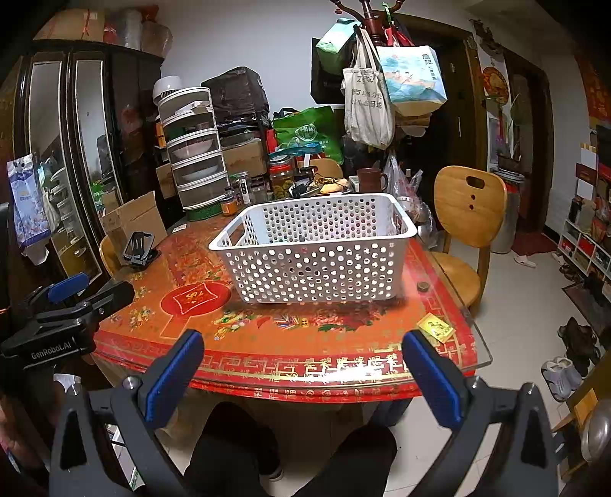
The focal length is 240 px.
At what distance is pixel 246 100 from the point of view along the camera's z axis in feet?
3.74

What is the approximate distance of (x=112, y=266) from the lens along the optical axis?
2.384ft

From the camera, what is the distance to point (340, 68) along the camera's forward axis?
2.808ft

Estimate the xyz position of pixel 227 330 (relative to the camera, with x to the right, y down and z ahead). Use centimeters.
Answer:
(-12.6, 11.4, 36.3)

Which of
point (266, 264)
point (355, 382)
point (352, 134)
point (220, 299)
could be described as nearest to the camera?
point (355, 382)

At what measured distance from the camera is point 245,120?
3.941 ft

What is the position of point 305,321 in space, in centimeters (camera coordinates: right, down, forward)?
(0.3, 9.3, 36.0)

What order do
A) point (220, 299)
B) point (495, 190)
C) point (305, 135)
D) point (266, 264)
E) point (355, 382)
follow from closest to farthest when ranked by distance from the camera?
point (355, 382) < point (266, 264) < point (220, 299) < point (495, 190) < point (305, 135)

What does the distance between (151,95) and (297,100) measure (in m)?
1.15

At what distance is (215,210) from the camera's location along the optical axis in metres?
0.97

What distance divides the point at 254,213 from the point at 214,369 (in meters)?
0.34

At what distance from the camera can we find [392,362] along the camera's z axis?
0.27 metres

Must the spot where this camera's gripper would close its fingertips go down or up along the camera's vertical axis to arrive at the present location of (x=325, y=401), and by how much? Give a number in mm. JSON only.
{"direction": "down", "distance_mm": 138}

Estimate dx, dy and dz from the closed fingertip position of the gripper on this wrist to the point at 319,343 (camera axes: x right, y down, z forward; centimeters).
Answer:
(2.1, 7.8, 18.9)

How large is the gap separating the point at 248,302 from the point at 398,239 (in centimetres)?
26.8

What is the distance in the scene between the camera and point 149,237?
2.174ft

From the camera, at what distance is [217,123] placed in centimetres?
119.6

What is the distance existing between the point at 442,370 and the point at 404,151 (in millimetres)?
1265

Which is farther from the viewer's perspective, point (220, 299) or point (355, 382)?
point (220, 299)

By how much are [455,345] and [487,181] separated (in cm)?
91.6

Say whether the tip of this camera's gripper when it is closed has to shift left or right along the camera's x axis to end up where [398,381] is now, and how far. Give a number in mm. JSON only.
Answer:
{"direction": "right", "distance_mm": 114}

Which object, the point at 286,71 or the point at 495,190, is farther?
the point at 286,71

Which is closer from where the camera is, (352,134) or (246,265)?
(246,265)

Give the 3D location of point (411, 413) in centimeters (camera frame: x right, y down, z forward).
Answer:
(45.6, 64.3, 76.8)

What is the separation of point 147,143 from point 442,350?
1.90m

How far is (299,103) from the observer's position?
1.46 meters

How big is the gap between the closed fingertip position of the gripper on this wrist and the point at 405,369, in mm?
203
